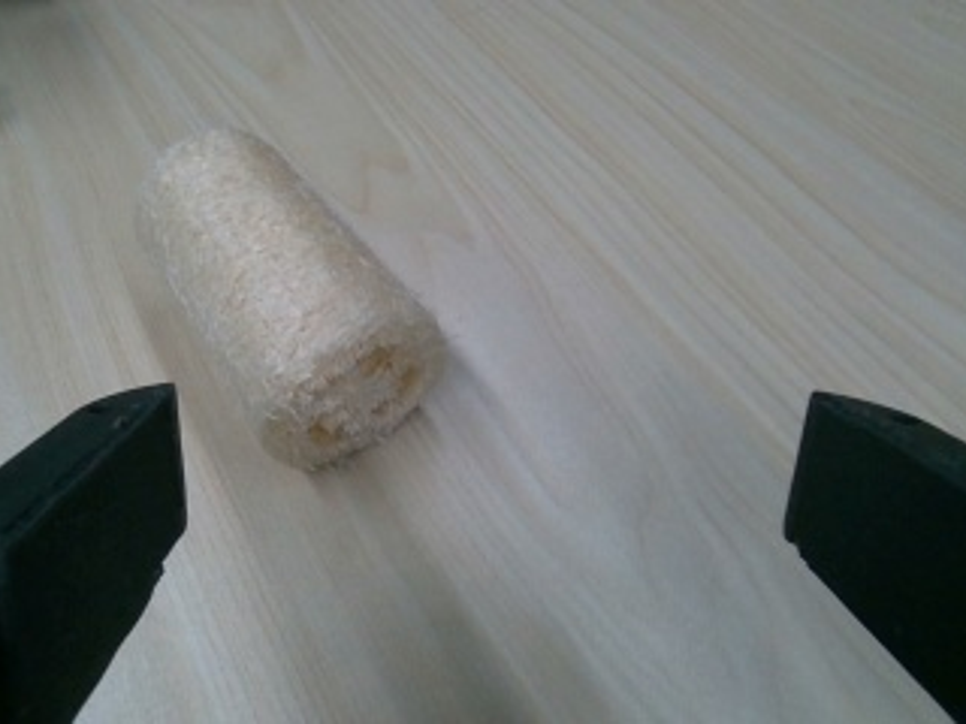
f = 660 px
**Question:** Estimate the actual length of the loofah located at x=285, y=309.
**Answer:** 87 millimeters

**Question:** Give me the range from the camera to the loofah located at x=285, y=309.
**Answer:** 136 millimeters

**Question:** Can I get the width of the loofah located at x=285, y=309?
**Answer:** 41 millimeters

